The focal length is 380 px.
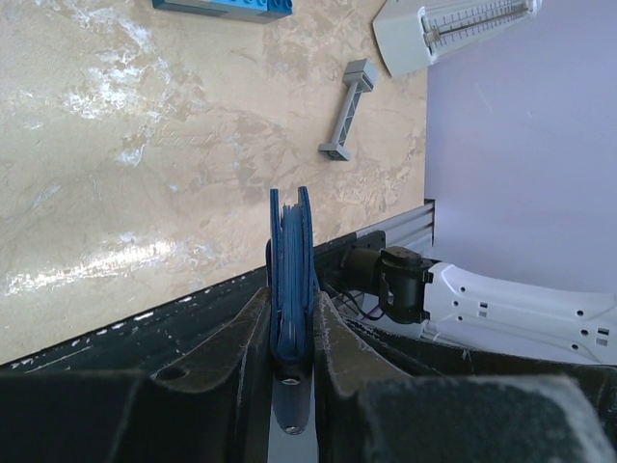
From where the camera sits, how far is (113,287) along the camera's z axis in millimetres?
324

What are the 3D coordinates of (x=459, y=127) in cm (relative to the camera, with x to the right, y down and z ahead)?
(26.8, -19.8, 69.3)

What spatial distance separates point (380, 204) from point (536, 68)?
326mm

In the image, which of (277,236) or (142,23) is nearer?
(277,236)

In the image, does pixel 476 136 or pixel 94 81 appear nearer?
pixel 94 81

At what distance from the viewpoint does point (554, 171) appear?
0.61 m

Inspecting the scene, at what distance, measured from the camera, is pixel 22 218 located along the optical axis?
26.9 centimetres

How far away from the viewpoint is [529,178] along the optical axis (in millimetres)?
641

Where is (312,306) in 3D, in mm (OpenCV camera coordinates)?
(-1, 23, 123)

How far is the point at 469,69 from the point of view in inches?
25.82

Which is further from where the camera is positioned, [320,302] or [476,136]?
[476,136]

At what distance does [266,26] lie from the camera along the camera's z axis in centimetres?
40.3

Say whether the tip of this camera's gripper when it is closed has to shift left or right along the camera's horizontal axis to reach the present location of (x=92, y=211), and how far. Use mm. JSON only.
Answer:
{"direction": "left", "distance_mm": 173}

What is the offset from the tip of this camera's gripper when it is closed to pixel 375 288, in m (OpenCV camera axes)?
(0.091, 0.050, 0.366)

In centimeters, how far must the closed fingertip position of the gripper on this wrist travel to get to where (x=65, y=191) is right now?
23.7

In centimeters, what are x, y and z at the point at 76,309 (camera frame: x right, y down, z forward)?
(-19.5, 6.1, 30.5)

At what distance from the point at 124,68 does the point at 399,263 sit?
1.179ft

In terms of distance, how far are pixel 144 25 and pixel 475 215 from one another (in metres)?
0.62

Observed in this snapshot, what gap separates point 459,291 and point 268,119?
0.29 meters

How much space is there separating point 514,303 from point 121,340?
388 millimetres

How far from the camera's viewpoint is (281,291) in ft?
0.41

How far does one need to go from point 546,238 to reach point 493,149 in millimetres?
182

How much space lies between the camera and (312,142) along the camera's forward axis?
1.589 ft

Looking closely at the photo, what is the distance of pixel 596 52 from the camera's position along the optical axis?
21.26 inches

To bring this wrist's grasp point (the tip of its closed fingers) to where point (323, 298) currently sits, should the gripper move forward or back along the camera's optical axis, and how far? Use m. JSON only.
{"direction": "back", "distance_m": 0.020}

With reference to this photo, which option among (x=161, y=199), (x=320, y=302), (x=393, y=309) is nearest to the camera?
(x=320, y=302)

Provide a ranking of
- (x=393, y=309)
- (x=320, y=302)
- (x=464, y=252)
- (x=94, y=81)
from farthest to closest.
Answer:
(x=464, y=252) > (x=393, y=309) > (x=94, y=81) > (x=320, y=302)
